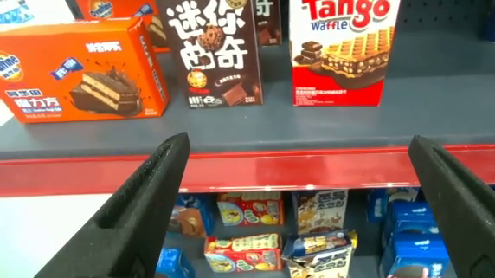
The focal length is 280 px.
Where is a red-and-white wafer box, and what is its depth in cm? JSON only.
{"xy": [342, 51], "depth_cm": 27.2}
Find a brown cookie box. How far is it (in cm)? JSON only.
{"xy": [213, 51], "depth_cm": 28.0}
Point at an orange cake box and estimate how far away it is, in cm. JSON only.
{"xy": [82, 69], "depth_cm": 27.4}
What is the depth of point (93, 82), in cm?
28.4
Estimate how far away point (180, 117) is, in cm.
31.1
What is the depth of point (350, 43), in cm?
26.7
